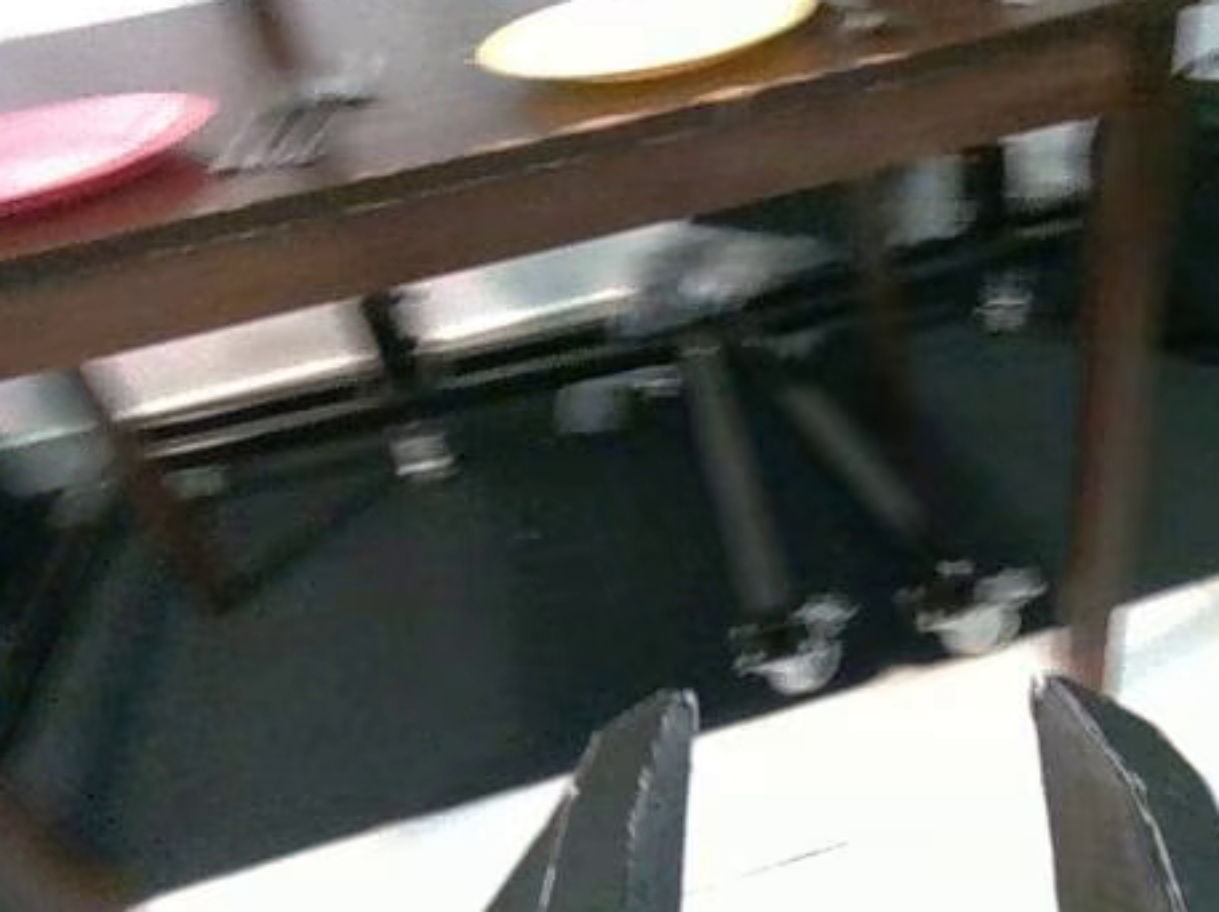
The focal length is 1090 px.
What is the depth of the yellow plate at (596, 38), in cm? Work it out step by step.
True size ≈ 23.7 cm
Edge pixels: (475, 59), (817, 2)
Apparent size = √((817 - 475)² + (59 - 2)²) = 347 px
Distance = focal length · true size / apparent size = 1090 · 23.7 / 347 = 74.4 cm
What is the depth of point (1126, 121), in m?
0.712
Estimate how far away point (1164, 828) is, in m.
0.083
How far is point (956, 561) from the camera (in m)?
1.076
